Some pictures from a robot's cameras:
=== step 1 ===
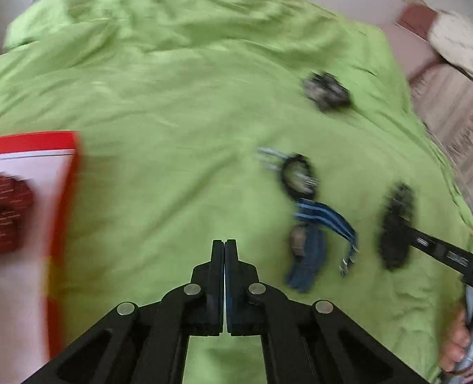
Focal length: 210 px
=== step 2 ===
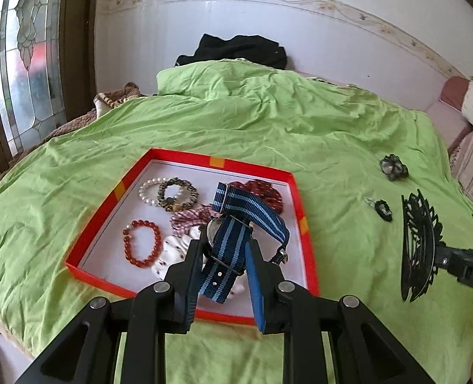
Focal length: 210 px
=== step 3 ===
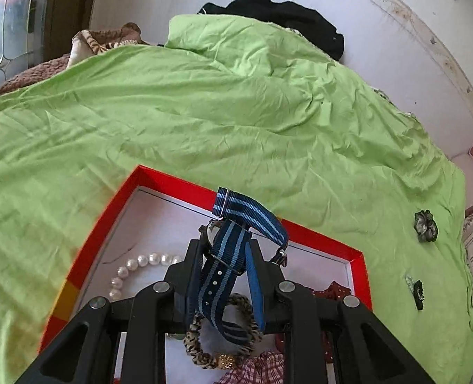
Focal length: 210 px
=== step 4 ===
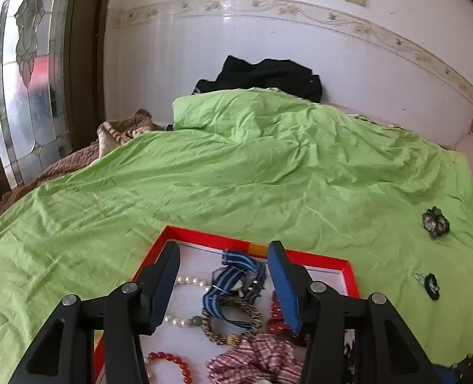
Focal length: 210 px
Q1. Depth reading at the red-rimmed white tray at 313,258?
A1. around 273 millimeters

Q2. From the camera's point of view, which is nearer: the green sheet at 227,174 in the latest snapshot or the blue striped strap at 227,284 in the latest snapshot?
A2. the blue striped strap

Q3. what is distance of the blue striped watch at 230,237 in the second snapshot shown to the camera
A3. around 128 millimeters

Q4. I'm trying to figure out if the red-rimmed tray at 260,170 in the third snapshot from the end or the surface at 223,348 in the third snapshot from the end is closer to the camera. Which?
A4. the surface at 223,348 in the third snapshot from the end

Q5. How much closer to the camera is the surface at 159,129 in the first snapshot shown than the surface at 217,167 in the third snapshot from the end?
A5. 175 millimeters

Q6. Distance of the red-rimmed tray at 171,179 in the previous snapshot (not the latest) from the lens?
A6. around 179 millimeters

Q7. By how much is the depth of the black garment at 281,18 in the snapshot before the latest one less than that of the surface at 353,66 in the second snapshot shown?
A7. 329 millimeters

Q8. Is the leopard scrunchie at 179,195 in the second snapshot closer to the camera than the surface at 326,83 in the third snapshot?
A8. yes

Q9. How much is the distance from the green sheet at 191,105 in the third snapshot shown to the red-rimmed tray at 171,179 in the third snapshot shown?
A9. around 171 millimeters

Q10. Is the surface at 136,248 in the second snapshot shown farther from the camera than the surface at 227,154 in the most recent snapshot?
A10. no

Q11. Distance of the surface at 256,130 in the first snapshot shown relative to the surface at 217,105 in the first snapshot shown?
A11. around 62 millimeters

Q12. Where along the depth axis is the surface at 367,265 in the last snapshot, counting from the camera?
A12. around 296 millimeters

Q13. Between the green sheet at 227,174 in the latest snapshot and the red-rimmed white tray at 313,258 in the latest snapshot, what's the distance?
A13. around 246 millimeters

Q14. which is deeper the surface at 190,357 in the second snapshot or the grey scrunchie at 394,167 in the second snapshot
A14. the grey scrunchie at 394,167 in the second snapshot

